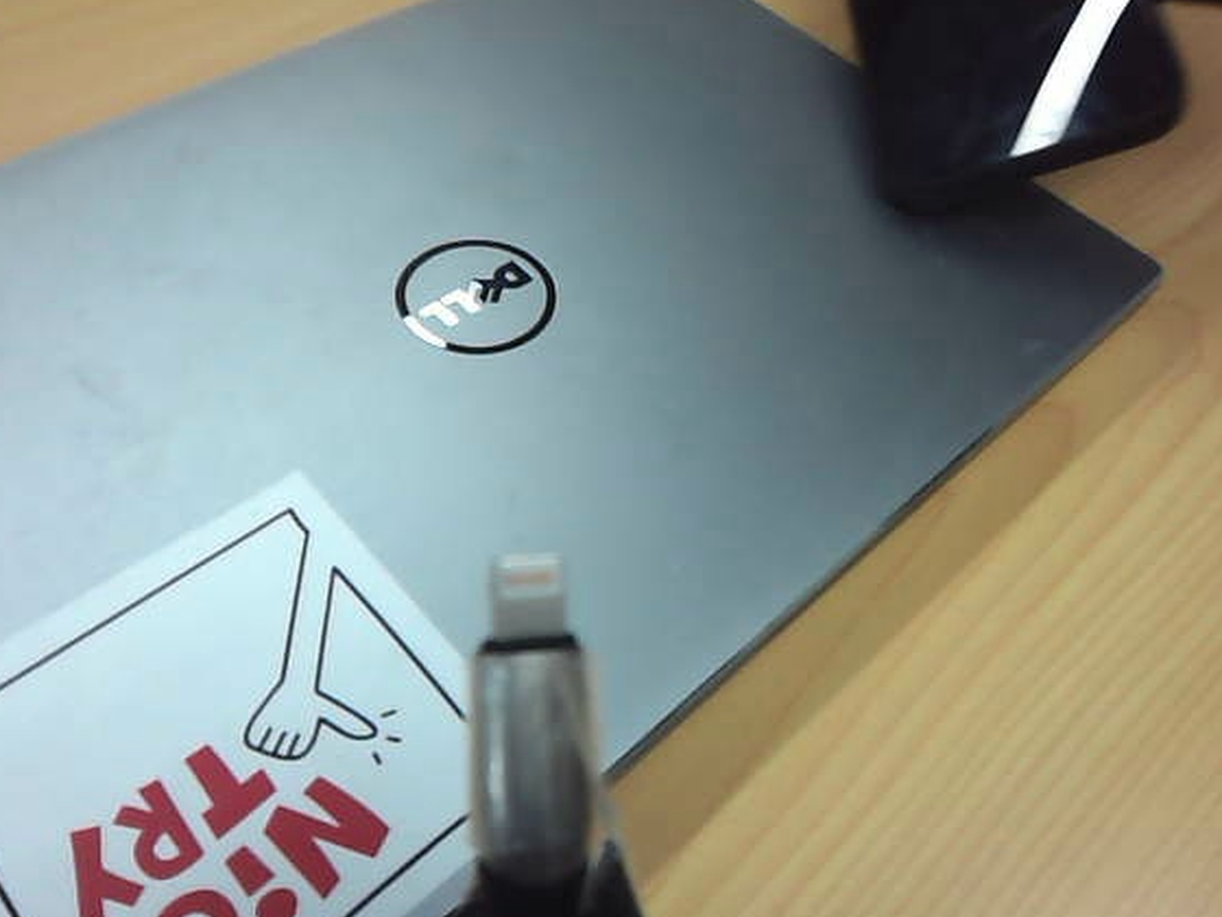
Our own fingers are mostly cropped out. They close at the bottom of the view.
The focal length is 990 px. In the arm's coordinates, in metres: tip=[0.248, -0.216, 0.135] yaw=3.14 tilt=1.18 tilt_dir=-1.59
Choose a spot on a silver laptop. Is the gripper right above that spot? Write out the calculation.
Silver laptop: pixel (533, 260)
Spot straight below the gripper: (554, 878)
Gap right in the picture: about -0.021 m
Gap up in the picture: about 0.181 m
Picture right, in the arm's axes = (cos(yaw), sin(yaw)) = (cos(3.14), sin(3.14)) = (-1.000, 0.002)
Picture up, in the arm's axes = (-sin(yaw), cos(yaw)) = (-0.002, -1.000)
Move = gap right * picture right + gap up * picture up = -0.021 * (-1.000, 0.002) + 0.181 * (-0.002, -1.000) = (0.021, -0.181) m
Goal = tip + move = (0.248, -0.216) + (0.021, -0.181) = (0.269, -0.397) m
Length of the move = sqrt(0.021^2 + (-0.181)^2) = 0.182 m
Lined up (within 0.02 m)? 0.182 >= 0.02, so no
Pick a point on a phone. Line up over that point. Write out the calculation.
Phone: pixel (1013, 64)
Spot straight below the gripper: (554, 878)
Gap right in the picture: about 0.110 m
Gap up in the picture: about 0.239 m
Picture right, in the arm's axes = (cos(yaw), sin(yaw)) = (cos(3.14), sin(3.14)) = (-1.000, 0.002)
Picture up, in the arm's axes = (-sin(yaw), cos(yaw)) = (-0.002, -1.000)
Move = gap right * picture right + gap up * picture up = 0.110 * (-1.000, 0.002) + 0.239 * (-0.002, -1.000) = (-0.110, -0.239) m
Goal = tip + move = (0.248, -0.216) + (-0.110, -0.239) = (0.138, -0.455) m
Length of the move = sqrt((-0.110)^2 + (-0.239)^2) = 0.263 m
Lined up to begin with (within 0.02 m)? 0.263 >= 0.02, so no
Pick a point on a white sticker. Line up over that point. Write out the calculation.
White sticker: pixel (204, 793)
Spot straight below the gripper: (554, 878)
Gap right in the picture: about -0.068 m
Gap up in the picture: about 0.038 m
Picture right, in the arm's axes = (cos(yaw), sin(yaw)) = (cos(3.14), sin(3.14)) = (-1.000, 0.002)
Picture up, in the arm's axes = (-sin(yaw), cos(yaw)) = (-0.002, -1.000)
Move = gap right * picture right + gap up * picture up = -0.068 * (-1.000, 0.002) + 0.038 * (-0.002, -1.000) = (0.068, -0.038) m
Goal = tip + move = (0.248, -0.216) + (0.068, -0.038) = (0.316, -0.254) m
Length of the move = sqrt(0.068^2 + (-0.038)^2) = 0.078 m
Lined up to begin with (within 0.02 m)? 0.078 >= 0.02, so no
